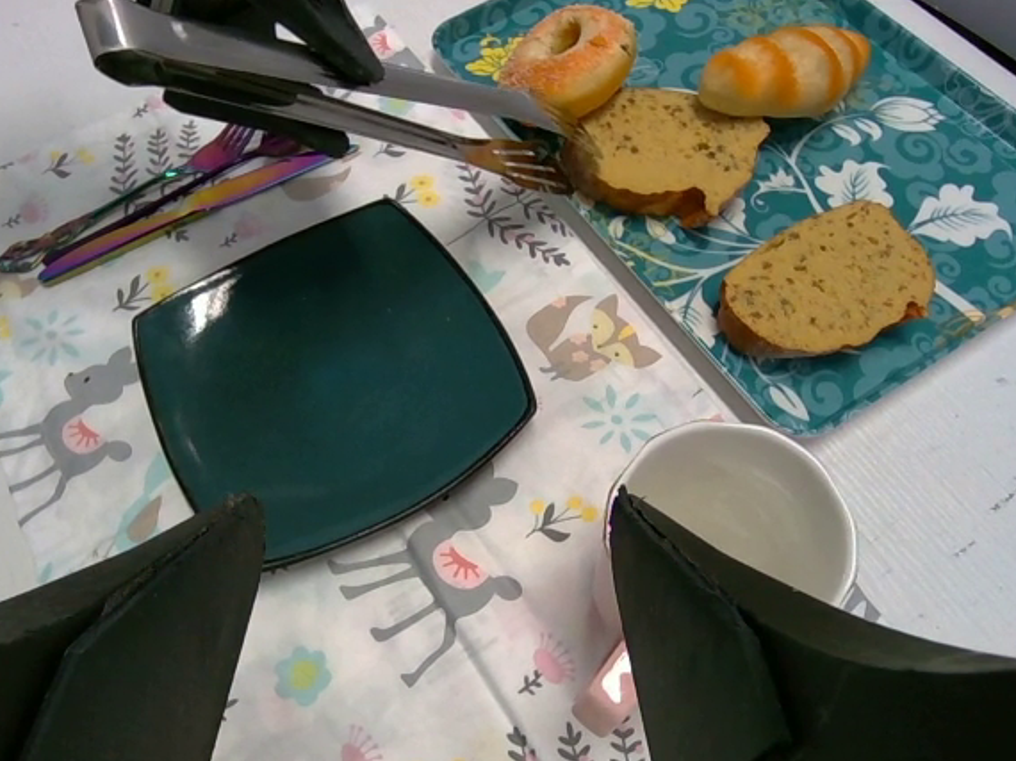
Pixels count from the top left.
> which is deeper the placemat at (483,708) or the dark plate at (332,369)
It would be the dark plate.
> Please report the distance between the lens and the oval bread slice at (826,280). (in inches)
Around 14.6 inches.
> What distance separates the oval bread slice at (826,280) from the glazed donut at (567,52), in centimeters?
The distance is about 19.9 centimeters.
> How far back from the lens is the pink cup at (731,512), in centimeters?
That's 25.3 centimeters.
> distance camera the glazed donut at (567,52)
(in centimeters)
It's about 40.9 centimeters away.
